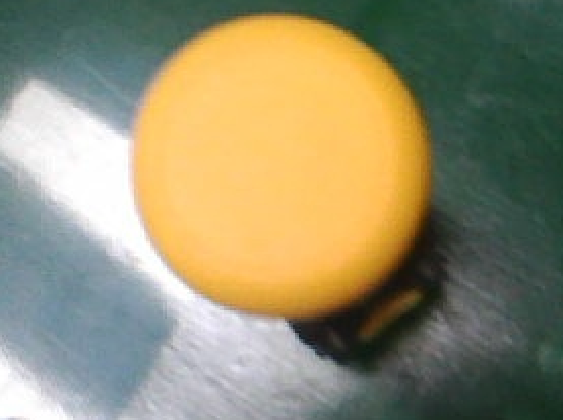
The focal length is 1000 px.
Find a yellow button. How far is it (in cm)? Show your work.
Position in the image: (279, 136)
Endpoints: (281, 17), (281, 315)
Apparent size = 315 - 17 = 298 px
Actual size: about 4.0 cm
Distance from the camera = focal length * actual size / apparent size = 1000 * 4.0 / 298 = 13.4 cm
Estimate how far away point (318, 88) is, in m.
0.13
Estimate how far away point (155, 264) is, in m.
0.20
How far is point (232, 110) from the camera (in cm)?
13.1
